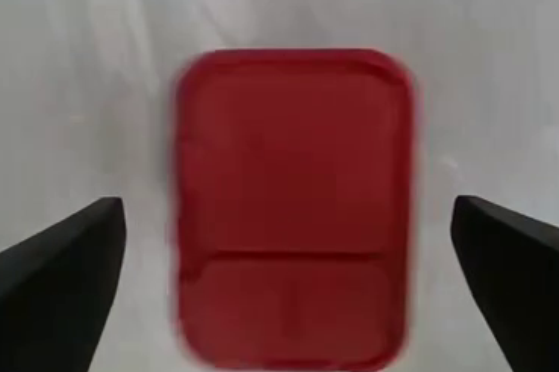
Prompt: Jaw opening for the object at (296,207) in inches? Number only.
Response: 2.0

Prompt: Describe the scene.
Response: A red, rectangular tray-like object with rounded corners and divided sections lies on a pale grey surface. Two dark gripper fingers reach in from the left and right edges. The image is somewhat blurry.

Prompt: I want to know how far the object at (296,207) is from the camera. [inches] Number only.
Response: 4.1

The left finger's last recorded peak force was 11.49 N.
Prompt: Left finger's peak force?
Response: 11.49 N

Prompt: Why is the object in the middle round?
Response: It isn't; it's rectangular with rounded corners.

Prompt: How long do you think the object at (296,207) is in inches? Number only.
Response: 2.9

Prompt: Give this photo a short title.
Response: Red Tray Between Gripper Fingers

